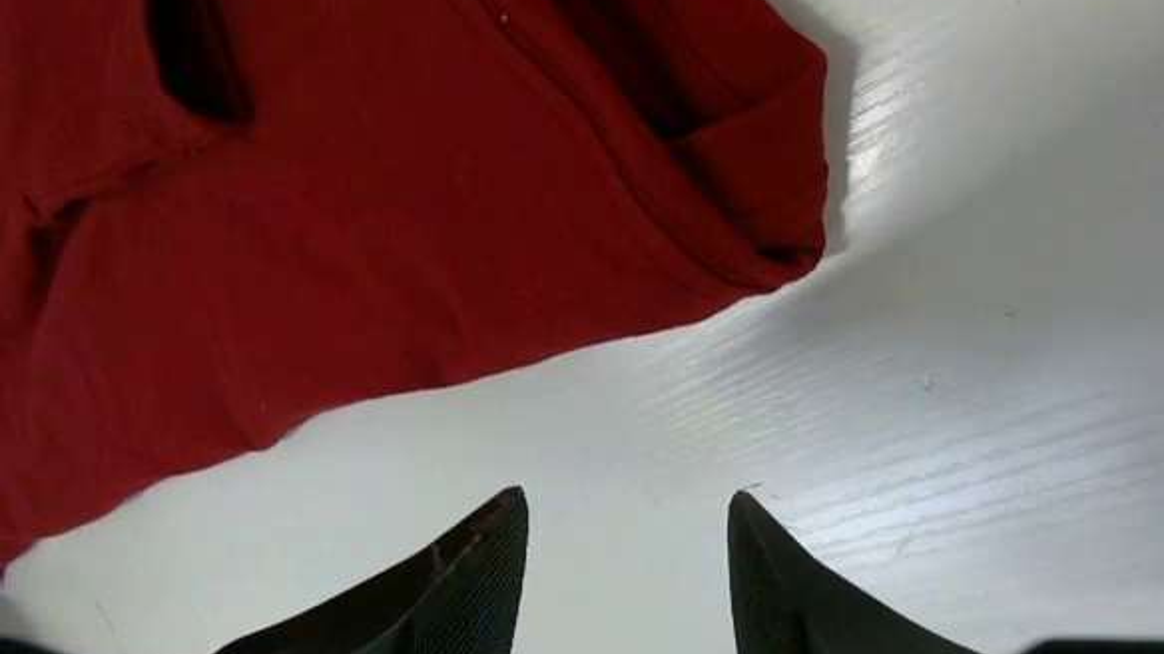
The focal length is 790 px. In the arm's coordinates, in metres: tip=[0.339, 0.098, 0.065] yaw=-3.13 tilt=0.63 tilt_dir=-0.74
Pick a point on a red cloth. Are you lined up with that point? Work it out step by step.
Red cloth: pixel (315, 174)
Spot straight below the gripper: (734, 405)
Gap right in the picture ≈ -0.112 m
Gap up in the picture ≈ 0.049 m
Picture right, in the arm's axes = (cos(yaw), sin(yaw)) = (cos(-3.13), sin(-3.13)) = (-1.000, -0.012)
Picture up, in the arm's axes = (-sin(yaw), cos(yaw)) = (0.012, -1.000)
Move = gap right * picture right + gap up * picture up = -0.112 * (-1.000, -0.012) + 0.049 * (0.012, -1.000) = (0.113, -0.048) m
Target = tip + move = (0.339, 0.098) + (0.113, -0.048) = (0.452, 0.050) m
Distance to move = sqrt(0.113^2 + (-0.048)^2) = 0.123 m
Lined up (within 0.02 m)? 0.123 >= 0.02, so no
